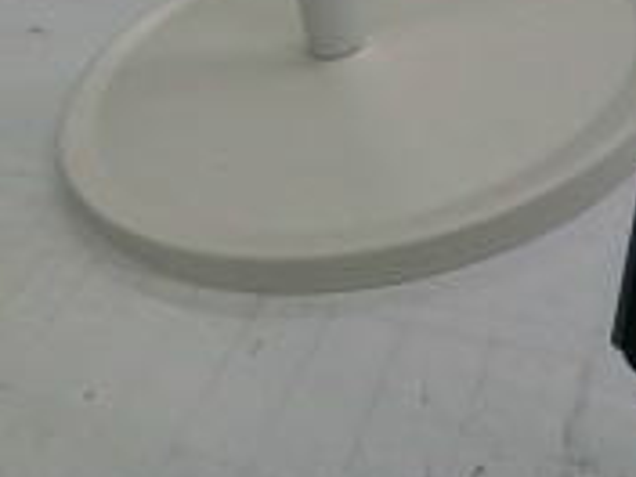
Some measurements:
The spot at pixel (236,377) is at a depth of 19.2 cm.
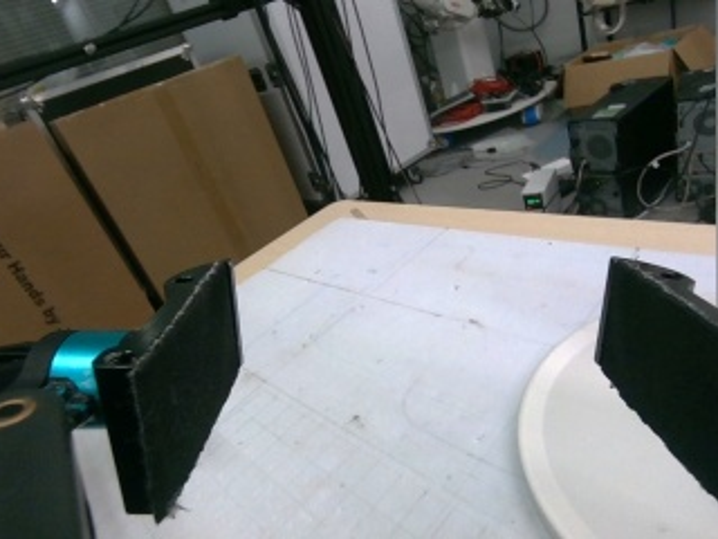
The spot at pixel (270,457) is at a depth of 33.3 cm.
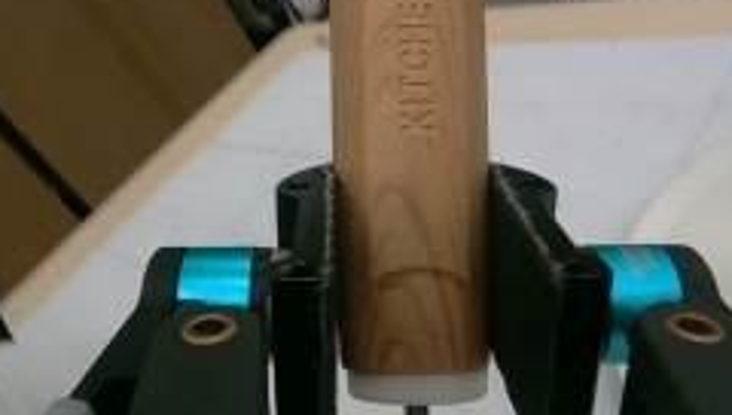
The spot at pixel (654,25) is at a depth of 40.8 cm.
